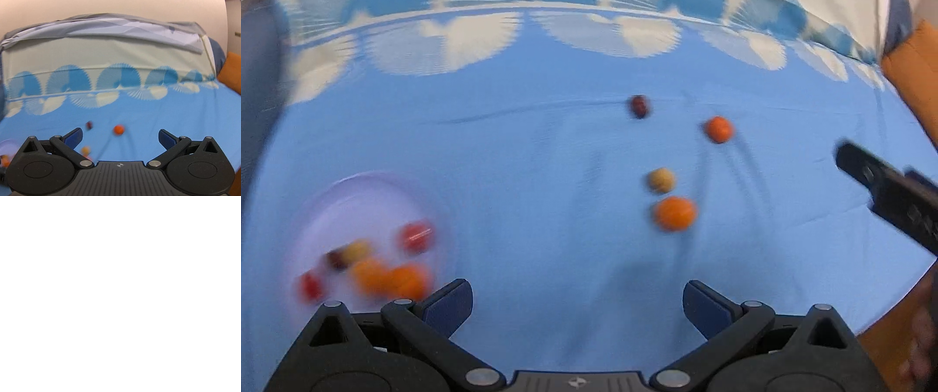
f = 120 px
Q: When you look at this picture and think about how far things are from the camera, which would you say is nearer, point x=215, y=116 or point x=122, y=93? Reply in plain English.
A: Looking at point x=215, y=116 and point x=122, y=93, the camera sits closer to point x=215, y=116.
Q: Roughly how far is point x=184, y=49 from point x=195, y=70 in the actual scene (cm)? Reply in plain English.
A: As the crow flies, point x=184, y=49 to point x=195, y=70 is 19.6 centimetres.
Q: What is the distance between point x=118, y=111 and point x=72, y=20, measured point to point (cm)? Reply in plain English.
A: The vector from point x=118, y=111 to point x=72, y=20 has a length of 59.6 centimetres.
